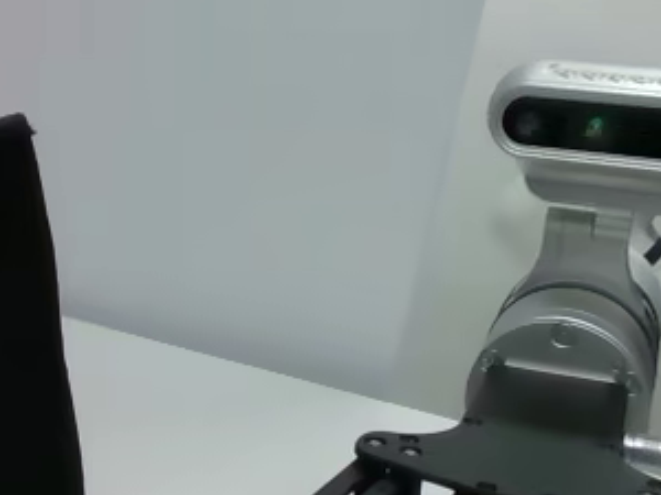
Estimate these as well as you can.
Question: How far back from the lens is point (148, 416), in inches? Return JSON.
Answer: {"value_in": 28.8}

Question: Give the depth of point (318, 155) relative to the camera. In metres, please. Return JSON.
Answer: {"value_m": 0.894}

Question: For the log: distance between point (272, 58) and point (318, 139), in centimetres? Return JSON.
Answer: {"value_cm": 6.2}

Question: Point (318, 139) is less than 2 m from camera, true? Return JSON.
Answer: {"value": true}

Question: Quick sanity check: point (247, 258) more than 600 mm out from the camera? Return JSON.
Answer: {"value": true}

